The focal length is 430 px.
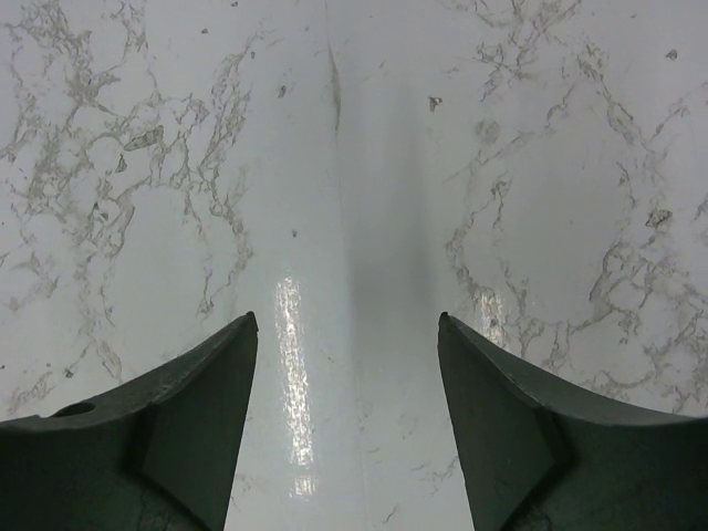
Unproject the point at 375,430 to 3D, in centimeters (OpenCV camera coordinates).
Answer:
(1.3, 8.9, 23.4)

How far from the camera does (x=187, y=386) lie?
87mm

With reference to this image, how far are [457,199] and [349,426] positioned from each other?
13.6cm

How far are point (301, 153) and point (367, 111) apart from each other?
4.3 centimetres

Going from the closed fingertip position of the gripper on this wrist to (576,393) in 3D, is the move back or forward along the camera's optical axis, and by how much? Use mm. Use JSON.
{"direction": "back", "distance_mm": 67}

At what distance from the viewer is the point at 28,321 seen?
0.261 metres

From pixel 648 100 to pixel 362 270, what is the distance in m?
0.169

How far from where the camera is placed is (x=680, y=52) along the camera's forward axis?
0.214m

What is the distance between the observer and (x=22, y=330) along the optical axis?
0.262 metres

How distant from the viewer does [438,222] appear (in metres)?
0.229

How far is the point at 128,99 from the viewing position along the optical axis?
0.253m

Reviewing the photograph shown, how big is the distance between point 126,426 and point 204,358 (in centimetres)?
3.9

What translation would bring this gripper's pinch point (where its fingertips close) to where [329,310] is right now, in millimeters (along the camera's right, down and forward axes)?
(-11, 3, 88)

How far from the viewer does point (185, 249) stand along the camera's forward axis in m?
0.248

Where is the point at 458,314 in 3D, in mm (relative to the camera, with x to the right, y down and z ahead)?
(56, 25, 228)

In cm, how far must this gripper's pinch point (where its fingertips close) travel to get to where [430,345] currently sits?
9.5

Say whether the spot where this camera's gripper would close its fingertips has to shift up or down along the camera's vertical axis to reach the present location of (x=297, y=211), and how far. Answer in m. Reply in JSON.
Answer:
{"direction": "up", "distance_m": 0.051}

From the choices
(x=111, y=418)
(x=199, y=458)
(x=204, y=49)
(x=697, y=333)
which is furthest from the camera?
(x=204, y=49)

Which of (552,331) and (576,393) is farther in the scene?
(552,331)

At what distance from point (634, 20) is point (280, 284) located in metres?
0.229

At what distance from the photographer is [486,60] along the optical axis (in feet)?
0.743

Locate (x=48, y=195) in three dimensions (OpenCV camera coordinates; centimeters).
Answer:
(-18.4, -4.3, 26.0)

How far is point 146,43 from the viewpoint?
25.1cm

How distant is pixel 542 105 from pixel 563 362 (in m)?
0.133

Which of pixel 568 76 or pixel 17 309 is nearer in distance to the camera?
pixel 568 76

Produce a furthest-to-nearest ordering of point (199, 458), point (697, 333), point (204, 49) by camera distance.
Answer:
point (204, 49)
point (697, 333)
point (199, 458)

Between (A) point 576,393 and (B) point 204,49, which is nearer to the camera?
(A) point 576,393
